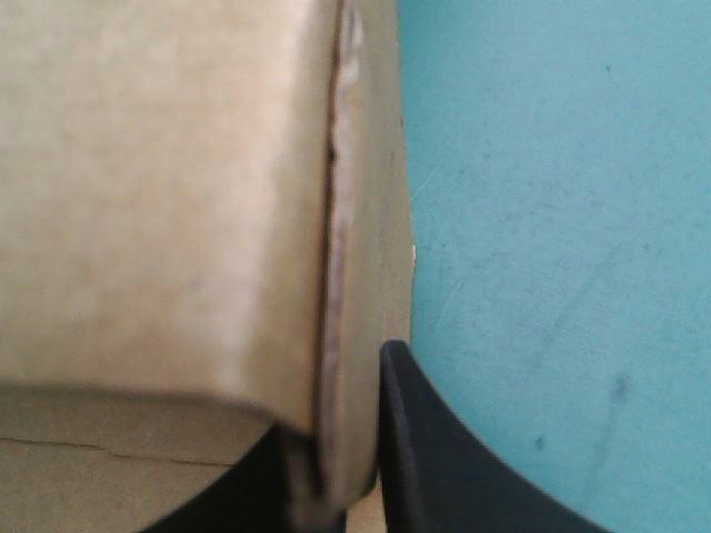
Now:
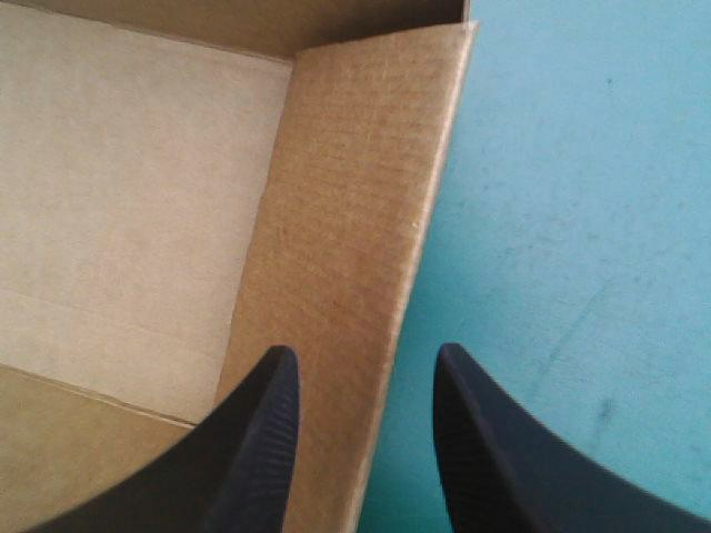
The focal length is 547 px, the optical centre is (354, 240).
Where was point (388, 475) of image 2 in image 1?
hidden
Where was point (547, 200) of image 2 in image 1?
[549, 169]
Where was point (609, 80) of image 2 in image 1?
[606, 67]
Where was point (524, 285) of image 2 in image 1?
[527, 250]
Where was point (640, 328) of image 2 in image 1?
[654, 297]
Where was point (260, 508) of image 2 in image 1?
on the gripper
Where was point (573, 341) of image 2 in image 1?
[581, 309]
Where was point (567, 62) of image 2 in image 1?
[566, 52]
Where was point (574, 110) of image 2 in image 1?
[574, 91]
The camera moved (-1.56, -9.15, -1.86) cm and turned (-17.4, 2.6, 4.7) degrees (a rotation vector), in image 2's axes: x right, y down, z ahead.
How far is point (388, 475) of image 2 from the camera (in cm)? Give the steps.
Match in image 1: hidden, so can't triangulate
Estimated depth ~ 25.0 cm
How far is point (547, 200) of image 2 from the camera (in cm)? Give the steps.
Match in image 1: (549, 169)
Lens distortion: small
Corrected for the turn = (549, 169) rotated by (17.4, -2.6, -4.7) degrees = (524, -27)
Disparity in y = -27 - 200 = -227 px
Pixels from centre = -27 - 240 = -267 px
Depth = (focal length * move down - pixels from centre * move ahead) / disparity = (547 * (-9.15) - (-267) * (-1.86)) / (-227) = (-5005.05 - 496.62) / (-227) = -5501.67 / (-227) = 24.2 cm
